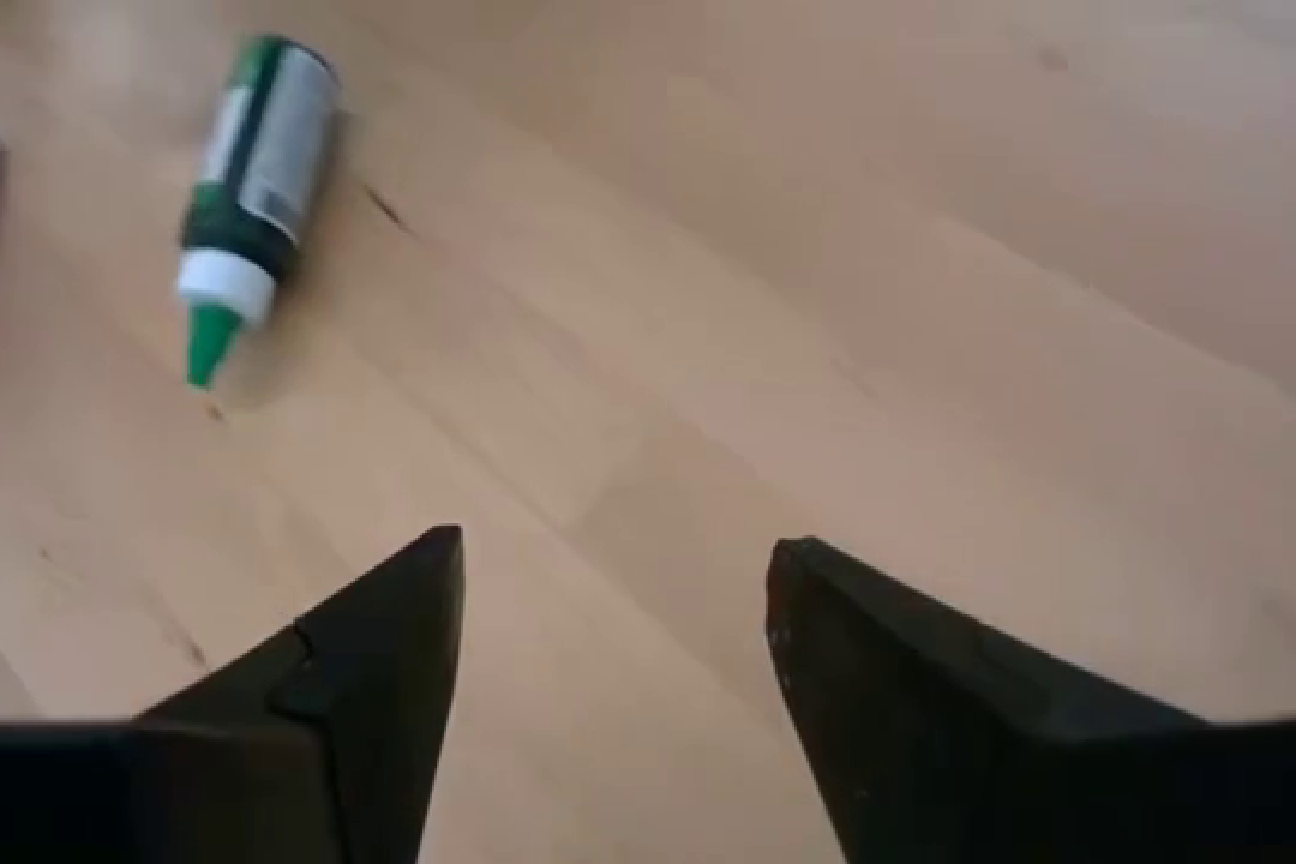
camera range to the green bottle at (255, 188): 24.1 cm
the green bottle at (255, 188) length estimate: 11.8 cm
